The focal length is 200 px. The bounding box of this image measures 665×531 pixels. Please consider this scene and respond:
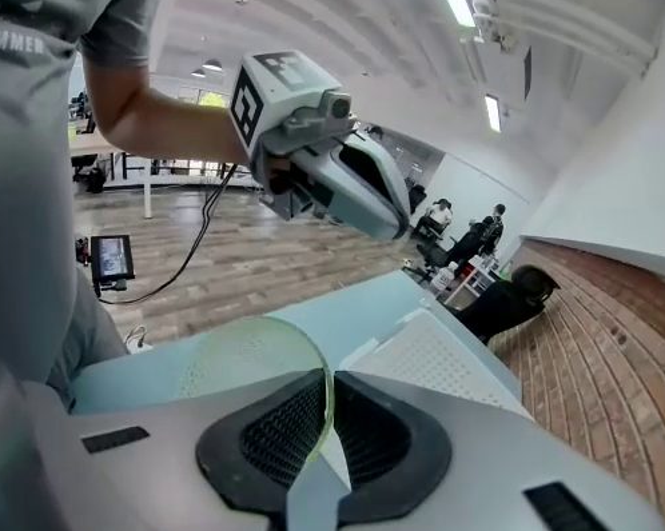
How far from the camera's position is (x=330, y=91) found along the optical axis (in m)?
0.150

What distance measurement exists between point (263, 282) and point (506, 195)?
481.1cm

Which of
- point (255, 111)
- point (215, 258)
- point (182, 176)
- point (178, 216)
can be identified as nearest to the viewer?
point (255, 111)

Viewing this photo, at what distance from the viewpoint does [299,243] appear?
7.631ft

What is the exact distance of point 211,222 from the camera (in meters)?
2.002

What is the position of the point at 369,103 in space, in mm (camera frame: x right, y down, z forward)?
(991, -4387, 4640)

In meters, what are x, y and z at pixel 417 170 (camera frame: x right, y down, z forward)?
(2.109, -2.393, 4.620)

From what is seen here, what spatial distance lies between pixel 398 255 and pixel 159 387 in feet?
10.712

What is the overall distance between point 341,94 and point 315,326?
0.483 metres

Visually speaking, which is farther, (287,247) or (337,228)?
(337,228)

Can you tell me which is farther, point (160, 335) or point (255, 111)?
point (160, 335)

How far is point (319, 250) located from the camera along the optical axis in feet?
7.814

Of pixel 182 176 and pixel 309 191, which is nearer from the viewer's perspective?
pixel 309 191

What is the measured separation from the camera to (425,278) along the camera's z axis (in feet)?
8.829

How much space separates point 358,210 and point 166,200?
2.829 meters

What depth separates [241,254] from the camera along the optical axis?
1.783 metres

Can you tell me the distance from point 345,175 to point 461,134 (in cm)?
537.6

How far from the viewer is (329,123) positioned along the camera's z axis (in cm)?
16.2

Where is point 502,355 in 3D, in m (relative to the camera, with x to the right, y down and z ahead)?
(1.080, 0.561, 0.996)

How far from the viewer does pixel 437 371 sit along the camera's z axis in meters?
0.317

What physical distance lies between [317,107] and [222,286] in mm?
1533

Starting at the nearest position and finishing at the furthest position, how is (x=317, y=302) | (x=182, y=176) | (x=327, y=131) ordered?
1. (x=327, y=131)
2. (x=317, y=302)
3. (x=182, y=176)

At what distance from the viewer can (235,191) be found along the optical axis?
285.0 centimetres
